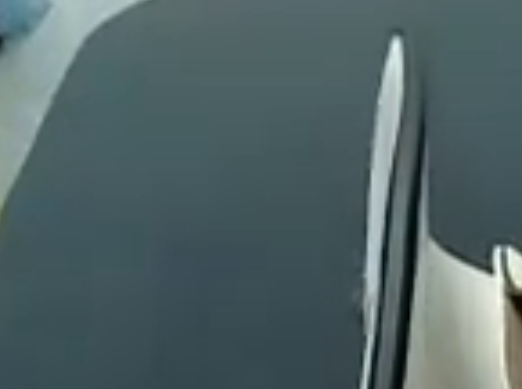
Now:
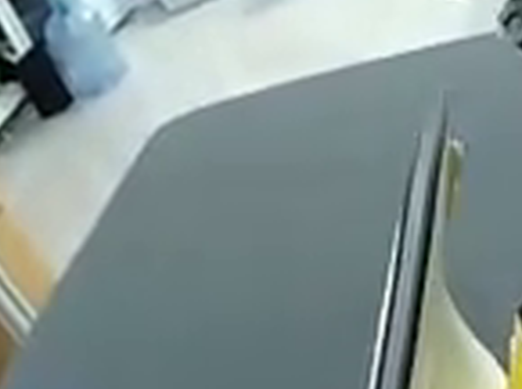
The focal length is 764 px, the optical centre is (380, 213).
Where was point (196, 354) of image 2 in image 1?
[156, 253]
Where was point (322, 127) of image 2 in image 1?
[259, 7]
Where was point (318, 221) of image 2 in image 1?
[267, 98]
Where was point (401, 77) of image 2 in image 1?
out of view
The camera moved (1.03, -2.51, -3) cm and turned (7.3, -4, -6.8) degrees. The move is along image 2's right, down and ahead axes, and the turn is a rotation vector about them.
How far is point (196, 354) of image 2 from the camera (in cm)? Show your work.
Match in image 1: (156, 253)
Lens distortion: too large to triangulate
Estimated depth ≈ 49.5 cm
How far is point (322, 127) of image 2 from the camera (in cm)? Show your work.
Match in image 1: (259, 7)
Lens distortion: too large to triangulate
Estimated depth ≈ 68.4 cm
